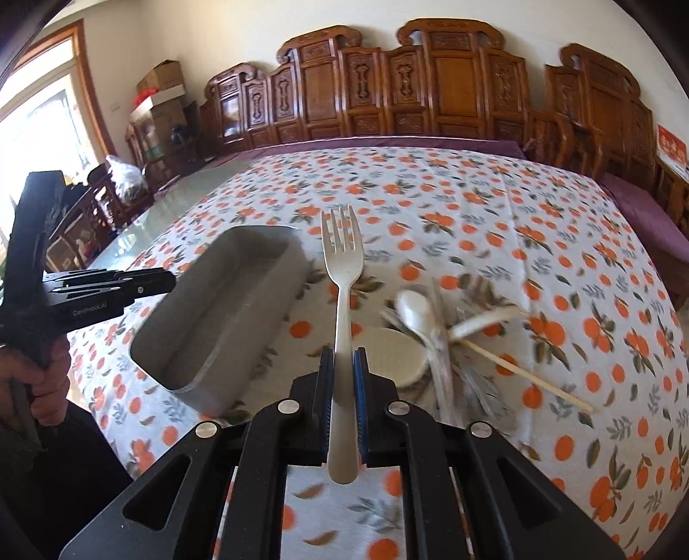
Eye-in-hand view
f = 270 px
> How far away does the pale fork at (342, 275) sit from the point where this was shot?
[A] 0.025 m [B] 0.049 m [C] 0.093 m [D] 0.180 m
D
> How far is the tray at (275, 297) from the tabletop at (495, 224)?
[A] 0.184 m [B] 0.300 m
B
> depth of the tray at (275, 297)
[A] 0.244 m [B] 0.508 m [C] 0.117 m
A
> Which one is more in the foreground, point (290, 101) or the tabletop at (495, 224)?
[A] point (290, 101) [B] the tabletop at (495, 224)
B
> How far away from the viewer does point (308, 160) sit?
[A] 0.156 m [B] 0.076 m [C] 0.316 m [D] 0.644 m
D
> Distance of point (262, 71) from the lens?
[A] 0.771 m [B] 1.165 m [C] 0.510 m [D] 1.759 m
B
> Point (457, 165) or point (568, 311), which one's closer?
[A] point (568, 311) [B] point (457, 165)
A
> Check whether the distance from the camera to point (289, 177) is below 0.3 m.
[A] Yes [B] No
B
